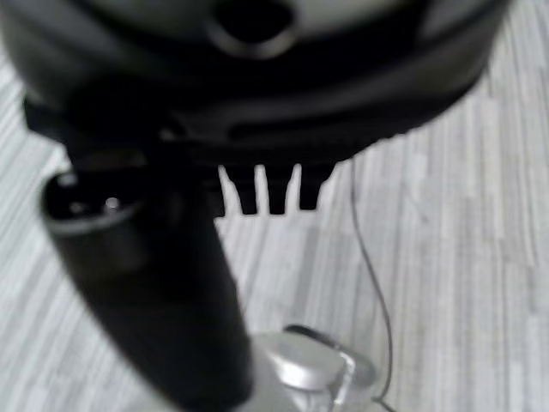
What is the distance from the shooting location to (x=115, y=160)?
6.6 cm

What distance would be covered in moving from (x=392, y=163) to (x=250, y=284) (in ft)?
1.606

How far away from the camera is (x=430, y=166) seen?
68.1 centimetres

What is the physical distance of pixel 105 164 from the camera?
0.067 meters

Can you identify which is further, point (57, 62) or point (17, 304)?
point (17, 304)

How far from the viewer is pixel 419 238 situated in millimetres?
620

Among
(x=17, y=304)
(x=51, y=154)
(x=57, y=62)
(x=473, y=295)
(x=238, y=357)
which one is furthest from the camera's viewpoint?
(x=51, y=154)

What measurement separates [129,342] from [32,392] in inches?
33.22

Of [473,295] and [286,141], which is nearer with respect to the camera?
[286,141]

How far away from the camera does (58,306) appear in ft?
2.220

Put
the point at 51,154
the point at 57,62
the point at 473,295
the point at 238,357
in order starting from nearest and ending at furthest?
1. the point at 57,62
2. the point at 238,357
3. the point at 473,295
4. the point at 51,154

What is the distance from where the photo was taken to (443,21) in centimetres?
4.7

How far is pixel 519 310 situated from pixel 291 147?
0.729 m

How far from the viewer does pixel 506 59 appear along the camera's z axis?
770mm

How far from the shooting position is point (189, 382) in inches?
3.78

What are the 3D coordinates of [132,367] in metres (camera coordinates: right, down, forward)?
(-0.048, 0.052, 0.088)

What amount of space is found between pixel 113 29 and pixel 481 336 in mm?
727

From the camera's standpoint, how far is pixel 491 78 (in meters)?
0.756

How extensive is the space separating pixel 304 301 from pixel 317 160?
22.44 inches

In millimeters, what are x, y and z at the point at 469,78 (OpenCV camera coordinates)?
(48, -33, 63)

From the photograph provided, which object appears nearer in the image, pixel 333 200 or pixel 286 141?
pixel 286 141

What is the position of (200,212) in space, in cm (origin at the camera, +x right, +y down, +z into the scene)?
(-2.2, -0.1, 7.9)

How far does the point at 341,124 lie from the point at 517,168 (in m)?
0.850
